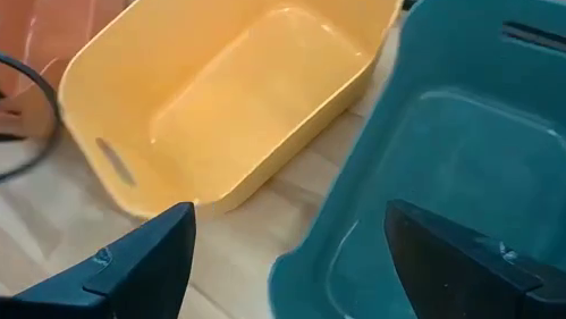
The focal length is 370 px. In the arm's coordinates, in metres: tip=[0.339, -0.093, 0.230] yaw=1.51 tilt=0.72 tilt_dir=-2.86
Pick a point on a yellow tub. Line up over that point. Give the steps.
Yellow tub: at (225, 68)
Going straight down, the gripper lands at: (352, 260)
Offset right in the picture ≈ -0.127 m
Offset up in the picture ≈ 0.210 m
Picture right, in the arm's axes = (cos(yaw), sin(yaw)) = (cos(1.51), sin(1.51)) = (0.061, 0.998)
Picture up, in the arm's axes = (-sin(yaw), cos(yaw)) = (-0.998, 0.061)
Move = offset right × picture right + offset up × picture up = -0.127 × (0.061, 0.998) + 0.210 × (-0.998, 0.061) = (-0.217, -0.114) m
New position = tip + move = (0.339, -0.093) + (-0.217, -0.114) = (0.122, -0.207) m
Length of the move = √((-0.217)² + (-0.114)²) = 0.245 m
Lined up already (within 0.02 m)? 0.245 ≥ 0.02, so no
